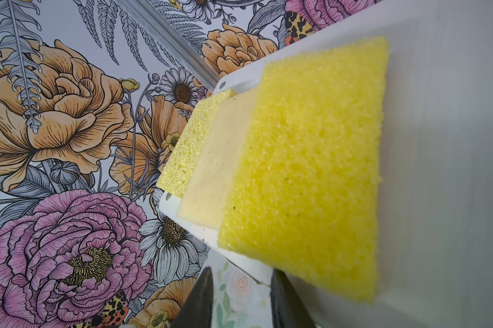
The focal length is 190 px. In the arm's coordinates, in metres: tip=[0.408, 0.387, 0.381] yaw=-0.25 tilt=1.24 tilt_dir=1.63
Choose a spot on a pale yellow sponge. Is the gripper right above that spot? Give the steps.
Pale yellow sponge: at (299, 221)
Where the gripper would land: (261, 281)
Offset right in the picture: about 0.035 m
Offset up in the picture: about 0.017 m
Picture right, in the arm's axes = (cos(yaw), sin(yaw)) = (cos(-0.25), sin(-0.25)) = (0.969, -0.247)
Picture up, in the arm's axes = (-sin(yaw), cos(yaw)) = (0.247, 0.969)
Move = offset right * picture right + offset up * picture up = 0.035 * (0.969, -0.247) + 0.017 * (0.247, 0.969) = (0.038, 0.008) m
Target = tip + move = (0.408, 0.387) + (0.038, 0.008) = (0.446, 0.395) m
Distance to move = sqrt(0.038^2 + 0.008^2) = 0.039 m
Lined up (within 0.02 m)? 0.039 >= 0.02, so no
